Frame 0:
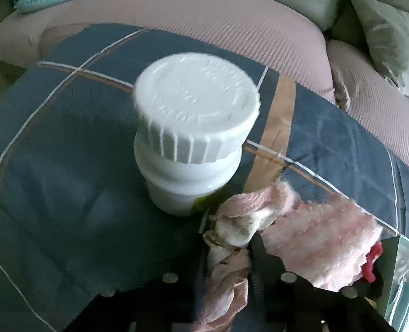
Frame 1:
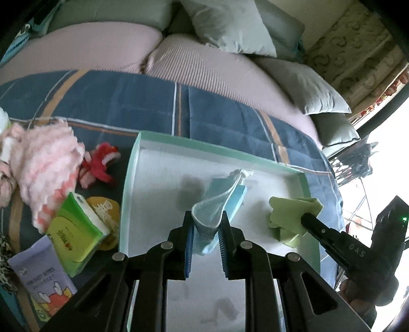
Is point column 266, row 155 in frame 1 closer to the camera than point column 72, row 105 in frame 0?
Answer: no
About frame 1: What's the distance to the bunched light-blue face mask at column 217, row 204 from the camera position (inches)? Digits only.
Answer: 4.3
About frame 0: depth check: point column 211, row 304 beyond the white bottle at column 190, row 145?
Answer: yes
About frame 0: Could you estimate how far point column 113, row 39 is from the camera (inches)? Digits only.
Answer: 9.0
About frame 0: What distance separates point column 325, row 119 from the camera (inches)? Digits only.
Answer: 8.4
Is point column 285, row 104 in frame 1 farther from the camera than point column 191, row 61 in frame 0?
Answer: yes
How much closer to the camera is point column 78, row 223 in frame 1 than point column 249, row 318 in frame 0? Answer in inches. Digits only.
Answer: 0.9
